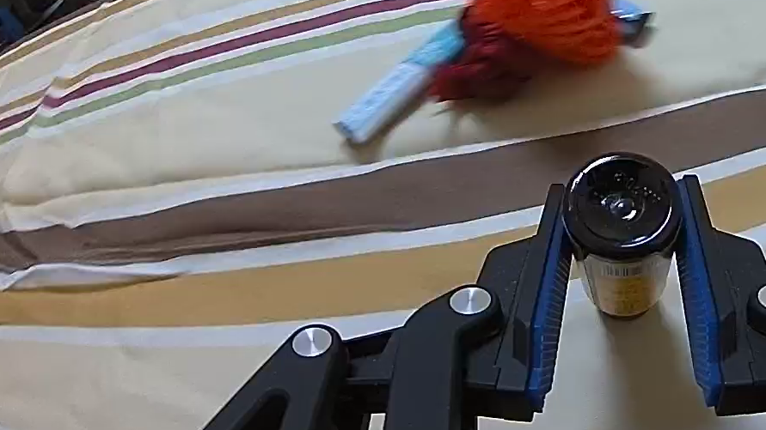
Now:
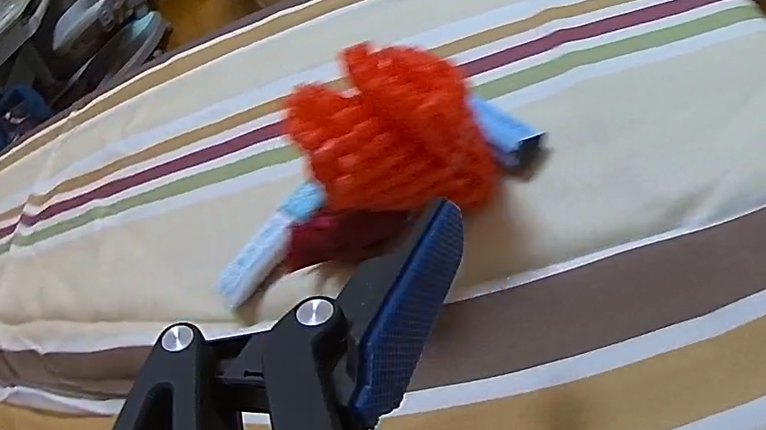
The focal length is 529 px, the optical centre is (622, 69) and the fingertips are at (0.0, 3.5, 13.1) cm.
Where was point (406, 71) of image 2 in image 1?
out of view
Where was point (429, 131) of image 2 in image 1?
out of view
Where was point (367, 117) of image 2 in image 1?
out of view
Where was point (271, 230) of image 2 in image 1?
[399, 76]
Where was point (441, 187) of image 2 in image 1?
[585, 34]
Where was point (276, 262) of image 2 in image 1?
[407, 102]
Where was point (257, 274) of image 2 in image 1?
[389, 112]
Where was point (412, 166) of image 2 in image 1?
[577, 8]
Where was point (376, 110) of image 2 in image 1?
out of view
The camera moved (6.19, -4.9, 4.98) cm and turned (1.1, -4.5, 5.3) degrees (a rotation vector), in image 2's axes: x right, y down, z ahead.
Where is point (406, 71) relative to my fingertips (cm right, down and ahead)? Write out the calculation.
In image 1: out of view, so can't triangulate
Estimated depth ≈ 15.3 cm
Right of the camera ≈ -6.6 cm
Down from the camera ≈ 0.1 cm
Offset = (right, down, depth) - fingertips = (-6.6, 0.1, 15.3) - (0.0, 3.5, 13.1) = (-6.6, -3.4, 2.2) cm
If I closed now, would that point be between the fingertips? no
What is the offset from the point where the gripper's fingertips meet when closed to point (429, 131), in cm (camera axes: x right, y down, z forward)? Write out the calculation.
In image 1: out of view, so can't triangulate
Estimated depth ≈ 15.1 cm
Right of the camera ≈ -5.8 cm
Down from the camera ≈ 1.9 cm
Offset = (right, down, depth) - fingertips = (-5.8, 1.9, 15.1) - (0.0, 3.5, 13.1) = (-5.8, -1.6, 2.0) cm
If I closed now, would that point be between the fingertips? no
